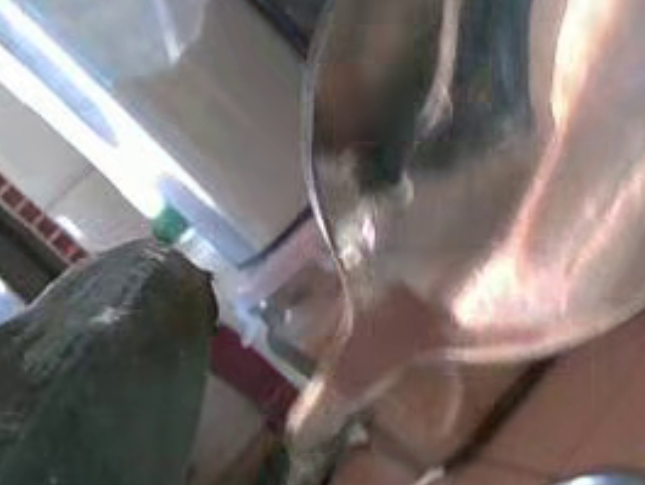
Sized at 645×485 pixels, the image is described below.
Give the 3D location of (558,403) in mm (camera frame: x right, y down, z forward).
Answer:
(118, 81, 477)

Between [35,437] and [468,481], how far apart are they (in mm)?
453

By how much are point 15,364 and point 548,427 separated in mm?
421

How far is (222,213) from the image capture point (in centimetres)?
55.7

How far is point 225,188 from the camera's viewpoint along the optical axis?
0.549 meters

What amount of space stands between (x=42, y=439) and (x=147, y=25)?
0.503 meters

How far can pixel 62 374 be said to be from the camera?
7.4 cm

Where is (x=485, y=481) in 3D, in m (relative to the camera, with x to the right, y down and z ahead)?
(0.082, 0.120, 0.483)

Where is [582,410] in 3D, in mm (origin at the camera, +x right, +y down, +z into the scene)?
(124, 80, 449)

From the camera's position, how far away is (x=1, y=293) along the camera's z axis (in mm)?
1064

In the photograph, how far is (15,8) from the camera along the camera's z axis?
21.20 inches

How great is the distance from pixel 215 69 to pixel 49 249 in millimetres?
526

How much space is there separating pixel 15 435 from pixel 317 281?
45.1cm

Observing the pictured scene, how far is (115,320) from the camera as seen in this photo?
82 millimetres

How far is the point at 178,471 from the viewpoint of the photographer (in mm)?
90

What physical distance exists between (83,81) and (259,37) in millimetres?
97

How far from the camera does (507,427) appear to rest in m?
0.507

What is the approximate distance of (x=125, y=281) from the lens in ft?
0.293
